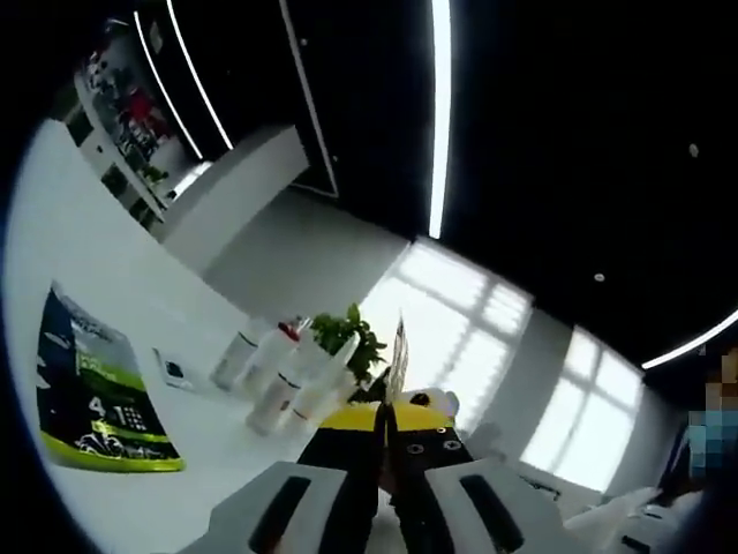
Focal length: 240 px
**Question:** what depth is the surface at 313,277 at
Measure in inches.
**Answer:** 110.7 inches

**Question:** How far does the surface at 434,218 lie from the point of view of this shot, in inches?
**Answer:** 91.5 inches

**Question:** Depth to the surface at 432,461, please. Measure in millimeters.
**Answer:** 63 millimeters

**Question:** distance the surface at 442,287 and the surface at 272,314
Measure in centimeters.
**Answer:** 195.5 centimeters

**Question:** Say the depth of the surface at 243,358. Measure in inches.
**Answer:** 11.4 inches

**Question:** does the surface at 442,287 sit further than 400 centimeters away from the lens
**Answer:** No

